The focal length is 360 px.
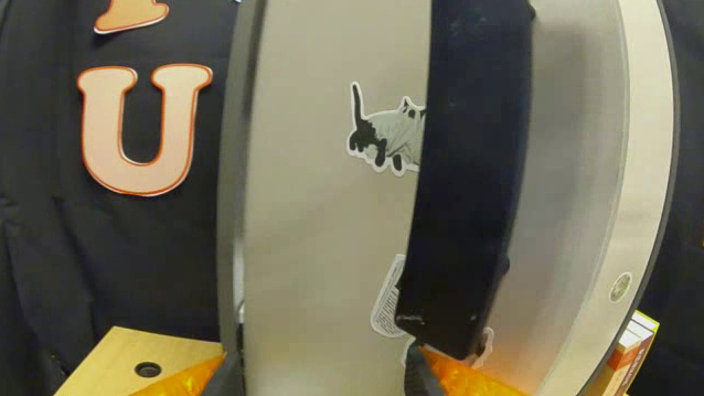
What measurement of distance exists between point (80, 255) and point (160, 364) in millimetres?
349

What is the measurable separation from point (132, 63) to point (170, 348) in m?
0.70

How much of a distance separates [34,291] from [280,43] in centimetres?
89.8

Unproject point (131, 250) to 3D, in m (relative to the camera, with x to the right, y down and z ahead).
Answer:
(-0.480, 0.134, 0.658)

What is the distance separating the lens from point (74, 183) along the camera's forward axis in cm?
60.5

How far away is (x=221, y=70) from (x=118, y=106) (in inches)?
9.25

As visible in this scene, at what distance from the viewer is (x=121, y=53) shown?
0.56m

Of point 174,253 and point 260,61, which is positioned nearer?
point 260,61

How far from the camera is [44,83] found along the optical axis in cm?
53.7

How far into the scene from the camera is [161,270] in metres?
0.68

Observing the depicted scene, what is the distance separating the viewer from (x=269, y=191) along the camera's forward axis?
0.864ft

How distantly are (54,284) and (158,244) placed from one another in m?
0.36

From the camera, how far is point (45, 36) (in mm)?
501

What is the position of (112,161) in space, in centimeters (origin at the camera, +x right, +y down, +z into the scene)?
(-49.3, -8.7, 60.5)

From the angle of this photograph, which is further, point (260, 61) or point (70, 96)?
point (70, 96)

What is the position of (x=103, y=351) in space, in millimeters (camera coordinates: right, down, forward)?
(-520, 375, 545)

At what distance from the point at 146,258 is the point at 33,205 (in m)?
0.33

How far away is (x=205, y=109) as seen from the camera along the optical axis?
614mm

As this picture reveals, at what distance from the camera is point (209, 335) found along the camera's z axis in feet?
2.39

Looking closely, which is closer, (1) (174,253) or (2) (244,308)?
(2) (244,308)

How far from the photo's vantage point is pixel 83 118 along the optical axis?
0.58m
